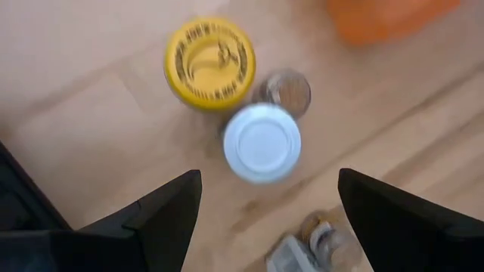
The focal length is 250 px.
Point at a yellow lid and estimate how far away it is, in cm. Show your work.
Pixel: (210, 56)
Opposite edges: (210, 18), (210, 109)
Apparent size = 109 - 18 = 91 px
Physical size: about 4.6 cm
Distance from the camera = focal length * physical size / apparent size = 250 * 4.6 / 91 = 12.6 cm
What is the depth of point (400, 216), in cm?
6.9
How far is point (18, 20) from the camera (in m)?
0.208
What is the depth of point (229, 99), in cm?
13.1
